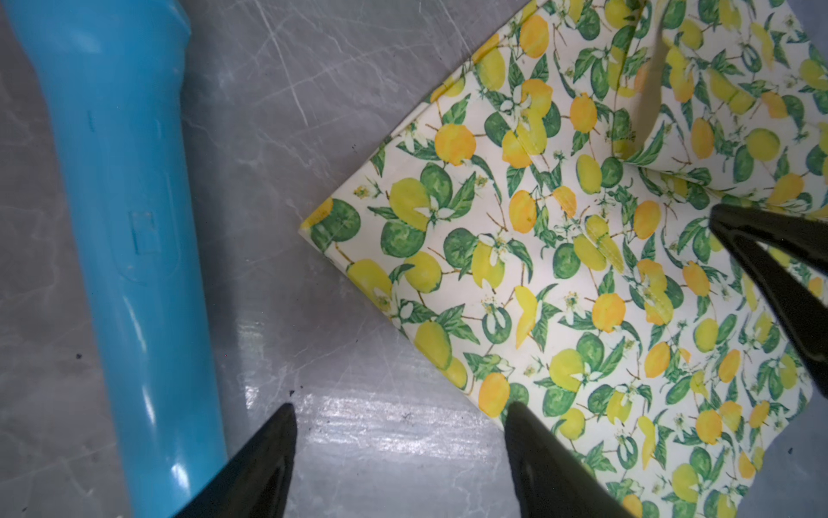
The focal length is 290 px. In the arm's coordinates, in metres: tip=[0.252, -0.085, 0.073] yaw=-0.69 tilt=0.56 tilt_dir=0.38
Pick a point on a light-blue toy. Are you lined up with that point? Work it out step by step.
Light-blue toy: pixel (130, 225)
Going straight down, the gripper lands at: (372, 359)
Offset right in the image ≈ -0.087 m
Offset up in the image ≈ 0.060 m
Image right, in the arm's axes = (cos(yaw), sin(yaw)) = (cos(-0.69), sin(-0.69)) = (0.771, -0.637)
Image up, in the arm's axes = (-sin(yaw), cos(yaw)) = (0.637, 0.771)
Move = offset right × image right + offset up × image up = -0.087 × (0.771, -0.637) + 0.060 × (0.637, 0.771) = (-0.029, 0.102) m
Goal = tip + move = (0.252, -0.085) + (-0.029, 0.102) = (0.223, 0.017) m
Length of the move = √((-0.029)² + 0.102²) = 0.106 m
Lined up (within 0.02 m)? 0.106 ≥ 0.02, so no
